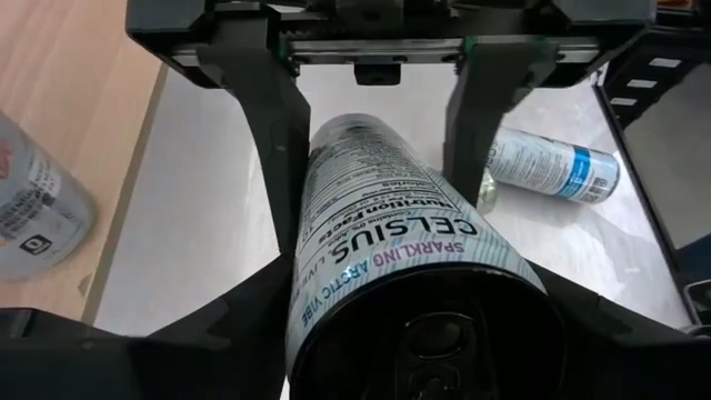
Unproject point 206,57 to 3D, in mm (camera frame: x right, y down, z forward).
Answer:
(-54, -51, 125)

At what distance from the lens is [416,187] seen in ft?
0.297

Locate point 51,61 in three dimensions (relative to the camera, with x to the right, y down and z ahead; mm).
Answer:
(-203, -93, 235)

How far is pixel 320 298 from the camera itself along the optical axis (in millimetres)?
66

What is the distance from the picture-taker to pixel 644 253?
0.379 meters

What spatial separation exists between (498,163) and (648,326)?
316mm

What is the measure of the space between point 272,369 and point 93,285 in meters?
0.147

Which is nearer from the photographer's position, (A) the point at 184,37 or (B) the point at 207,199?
(A) the point at 184,37

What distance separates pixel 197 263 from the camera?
0.328 meters

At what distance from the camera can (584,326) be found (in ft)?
0.203

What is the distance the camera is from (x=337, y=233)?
0.258ft

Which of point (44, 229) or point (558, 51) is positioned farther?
point (44, 229)

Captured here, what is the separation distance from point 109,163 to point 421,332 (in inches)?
8.20

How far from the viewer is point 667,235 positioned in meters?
0.393

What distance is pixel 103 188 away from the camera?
0.635 ft

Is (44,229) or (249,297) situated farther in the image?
(44,229)
